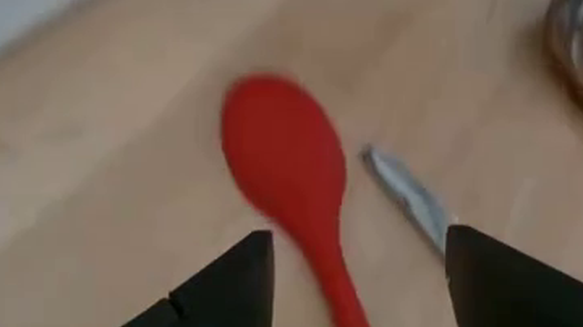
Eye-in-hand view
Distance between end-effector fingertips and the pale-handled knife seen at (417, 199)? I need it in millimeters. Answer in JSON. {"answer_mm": 98}
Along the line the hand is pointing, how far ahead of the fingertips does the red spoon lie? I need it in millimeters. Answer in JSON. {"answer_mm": 82}
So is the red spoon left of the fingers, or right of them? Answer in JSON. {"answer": "left"}
